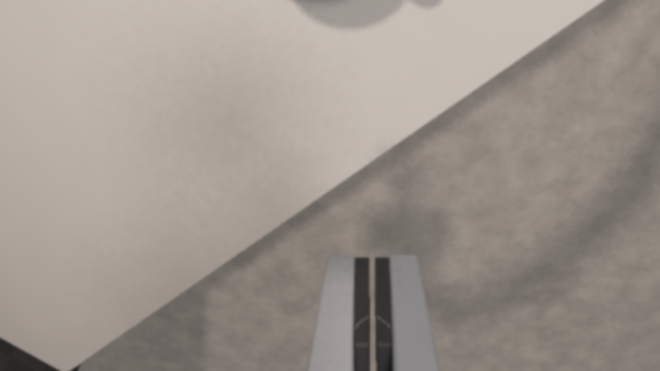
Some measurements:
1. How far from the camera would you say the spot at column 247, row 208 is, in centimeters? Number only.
56.0
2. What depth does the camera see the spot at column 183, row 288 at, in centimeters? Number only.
62.3
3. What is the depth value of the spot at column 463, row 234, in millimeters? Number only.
1521
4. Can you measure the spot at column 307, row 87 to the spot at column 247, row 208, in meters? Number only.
0.131
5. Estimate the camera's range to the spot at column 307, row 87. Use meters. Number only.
0.486
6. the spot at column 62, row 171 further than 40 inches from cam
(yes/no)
No.
